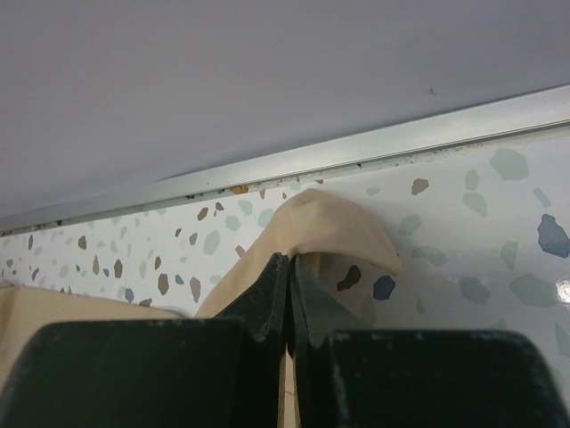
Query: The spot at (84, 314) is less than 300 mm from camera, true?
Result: nope
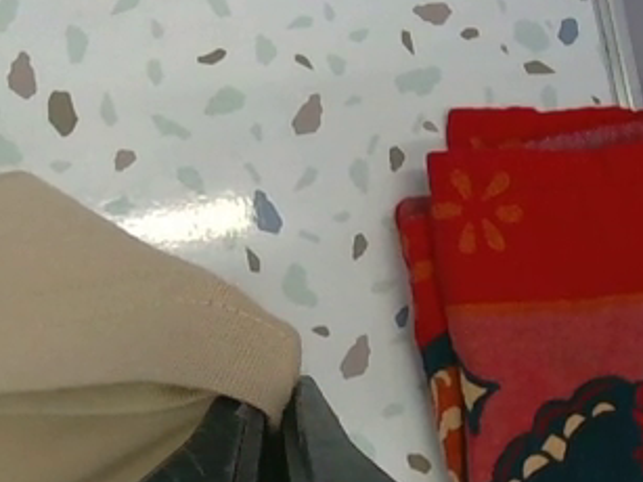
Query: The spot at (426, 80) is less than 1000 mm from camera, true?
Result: yep
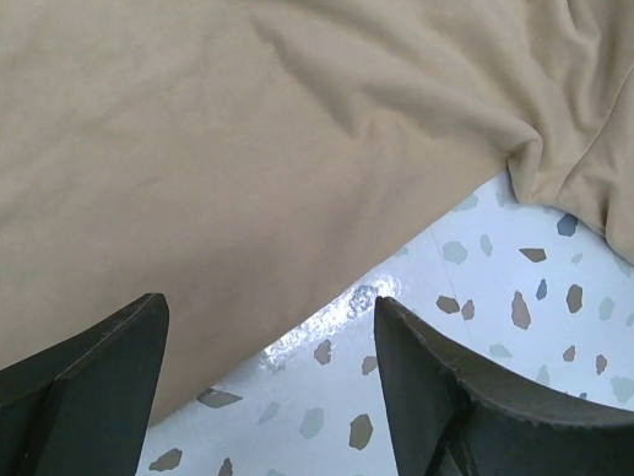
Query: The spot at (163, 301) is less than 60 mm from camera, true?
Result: nope
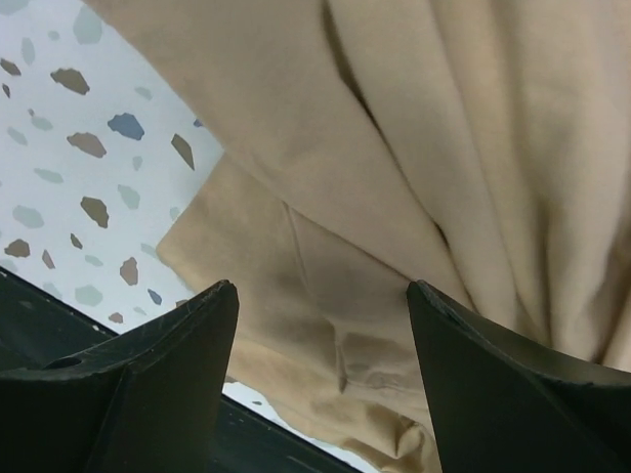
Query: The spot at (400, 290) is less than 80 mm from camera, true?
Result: nope
